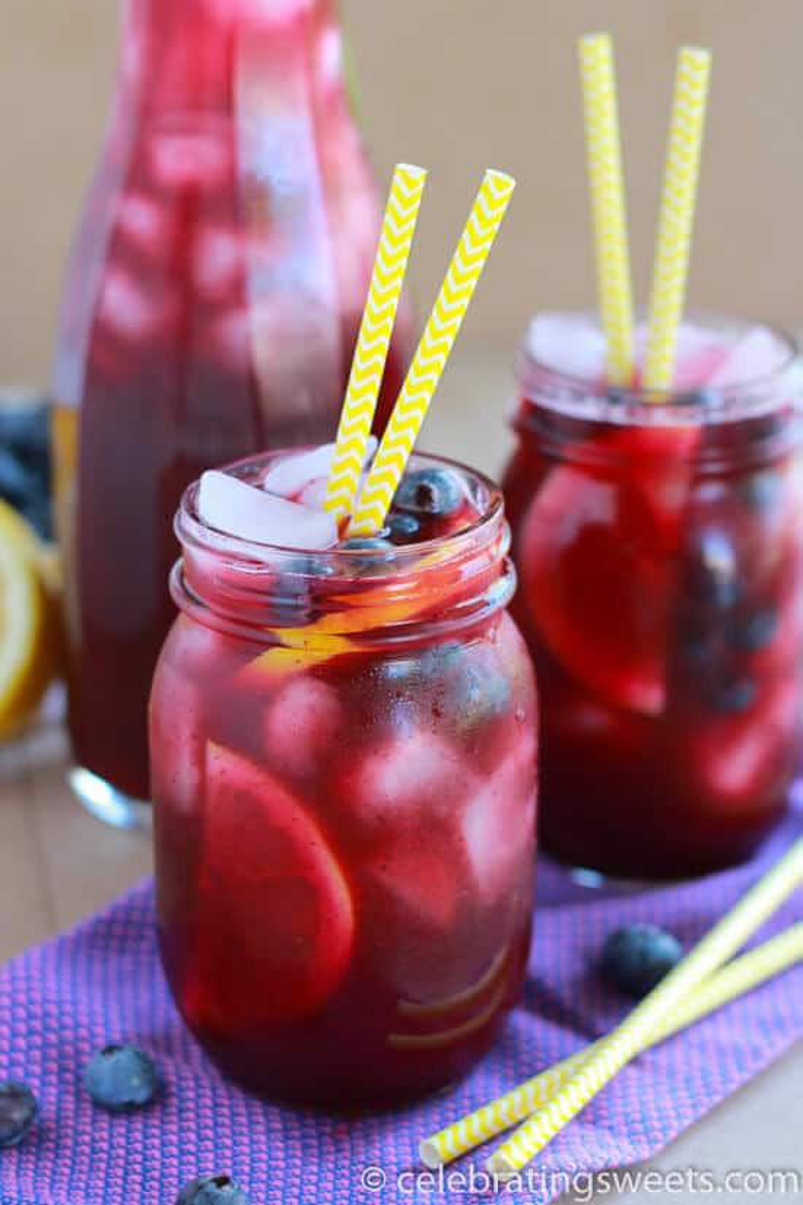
What's the length of the vector from the blueberry on table near (638,958) to the ice cube near (502,821)?
approximately 7.2 centimeters
What depth does the camera see the blueberry on table near (638,958) at?
approximately 54.2 centimeters
Distance of the ice cube near (502,821) from camera < 120 centimeters? (yes/no)
yes
Compare the depth of point (790,425) and the blueberry near (469,684); which is closer to the camera?
the blueberry near (469,684)
How far from point (790,425) is the blueberry near (469,684)?
approximately 12.5 centimeters
From where this photo was taken, how far away is the yellow striped straw near (431,352)?
approximately 46.7 centimeters
80 centimeters: is point (780,384) farther than that from the camera? (yes/no)
no
Please report the distance between the lens and point (485,617).
approximately 48.4 centimeters
